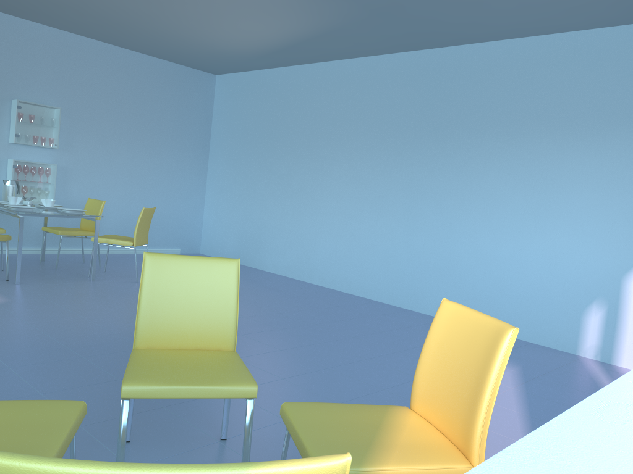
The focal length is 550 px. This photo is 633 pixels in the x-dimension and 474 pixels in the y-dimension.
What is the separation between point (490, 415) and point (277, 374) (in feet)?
5.82

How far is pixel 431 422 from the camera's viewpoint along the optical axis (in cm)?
151

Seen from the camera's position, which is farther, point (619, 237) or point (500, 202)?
point (500, 202)

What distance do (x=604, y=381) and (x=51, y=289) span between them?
161 inches

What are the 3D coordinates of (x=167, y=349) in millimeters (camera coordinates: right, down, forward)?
(-526, 397, 1940)

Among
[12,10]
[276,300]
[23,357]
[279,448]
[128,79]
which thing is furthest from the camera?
[128,79]

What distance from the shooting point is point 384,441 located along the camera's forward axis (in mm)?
1346

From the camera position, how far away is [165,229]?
24.0 feet

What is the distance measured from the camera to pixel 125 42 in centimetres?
632

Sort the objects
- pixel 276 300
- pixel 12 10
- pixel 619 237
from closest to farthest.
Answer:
pixel 619 237 → pixel 276 300 → pixel 12 10

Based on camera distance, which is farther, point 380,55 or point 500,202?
point 380,55

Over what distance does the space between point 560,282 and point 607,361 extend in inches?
25.4

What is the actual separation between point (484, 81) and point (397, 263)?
5.98ft

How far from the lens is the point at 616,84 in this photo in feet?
13.5

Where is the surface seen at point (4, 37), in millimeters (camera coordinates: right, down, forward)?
(-3222, -2056, 5653)

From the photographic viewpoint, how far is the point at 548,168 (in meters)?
4.37

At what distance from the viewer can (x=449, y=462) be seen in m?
1.27

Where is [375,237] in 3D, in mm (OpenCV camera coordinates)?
(590, 3, 5480)

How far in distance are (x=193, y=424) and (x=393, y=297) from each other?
335 cm

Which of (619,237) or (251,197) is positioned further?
(251,197)

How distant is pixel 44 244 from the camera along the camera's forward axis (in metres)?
5.70

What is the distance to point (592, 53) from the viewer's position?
4275 mm

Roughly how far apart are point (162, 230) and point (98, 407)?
5216mm
